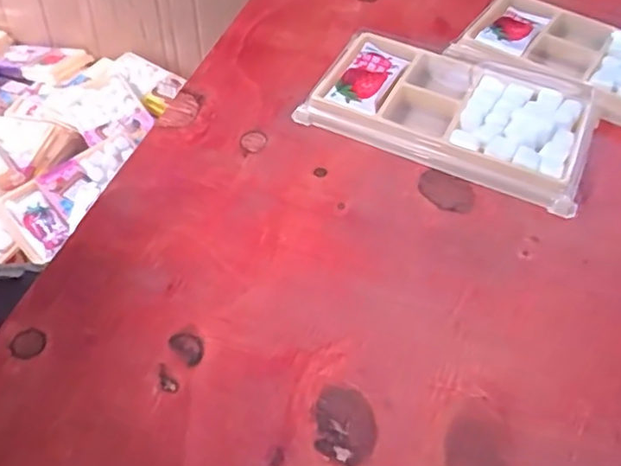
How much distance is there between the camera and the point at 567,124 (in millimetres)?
281

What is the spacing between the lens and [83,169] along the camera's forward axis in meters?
0.500

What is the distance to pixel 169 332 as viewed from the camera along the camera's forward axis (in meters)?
0.210

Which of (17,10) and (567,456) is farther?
(17,10)

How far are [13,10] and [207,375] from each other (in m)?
0.646

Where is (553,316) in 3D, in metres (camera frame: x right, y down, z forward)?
(0.095, 0.033, 0.228)

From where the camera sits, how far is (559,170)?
0.262m

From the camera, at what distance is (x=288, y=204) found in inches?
10.01

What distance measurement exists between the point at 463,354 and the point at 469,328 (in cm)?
1.2

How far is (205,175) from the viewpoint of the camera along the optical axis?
0.261 meters

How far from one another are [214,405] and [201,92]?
0.560ft

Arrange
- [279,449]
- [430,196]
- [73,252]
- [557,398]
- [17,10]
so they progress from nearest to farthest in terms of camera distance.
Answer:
[279,449] < [557,398] < [73,252] < [430,196] < [17,10]

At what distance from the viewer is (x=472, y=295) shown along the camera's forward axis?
232mm

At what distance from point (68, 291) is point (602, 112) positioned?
27.0cm

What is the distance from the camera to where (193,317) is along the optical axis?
215 millimetres

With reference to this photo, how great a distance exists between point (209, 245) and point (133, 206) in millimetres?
40

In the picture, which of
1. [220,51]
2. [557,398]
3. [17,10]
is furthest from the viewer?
[17,10]

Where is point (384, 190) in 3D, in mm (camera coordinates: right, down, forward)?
(34, -19, 262)

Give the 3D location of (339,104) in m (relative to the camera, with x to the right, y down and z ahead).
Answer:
(0.015, -0.064, 0.287)

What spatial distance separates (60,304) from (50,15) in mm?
569

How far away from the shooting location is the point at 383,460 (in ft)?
0.613

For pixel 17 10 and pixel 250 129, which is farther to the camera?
pixel 17 10

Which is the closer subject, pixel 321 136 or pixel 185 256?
pixel 185 256
